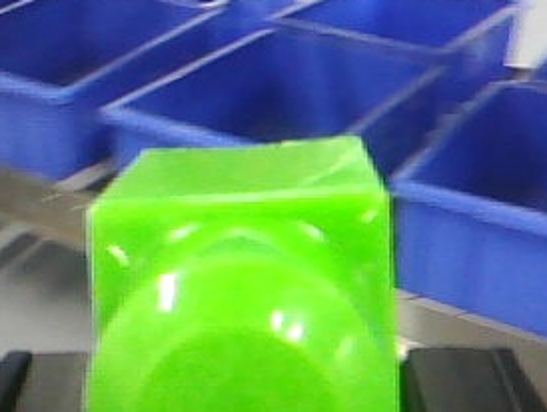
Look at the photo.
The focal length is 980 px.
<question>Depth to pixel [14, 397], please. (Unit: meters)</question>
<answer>0.111 meters</answer>
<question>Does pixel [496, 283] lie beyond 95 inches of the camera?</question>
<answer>No</answer>
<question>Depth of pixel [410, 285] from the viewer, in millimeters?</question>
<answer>1263 millimeters</answer>
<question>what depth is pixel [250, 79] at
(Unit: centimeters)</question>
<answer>172.2 centimeters</answer>
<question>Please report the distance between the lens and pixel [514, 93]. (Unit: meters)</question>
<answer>1.550 meters</answer>
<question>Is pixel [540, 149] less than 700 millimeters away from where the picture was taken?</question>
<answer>No</answer>
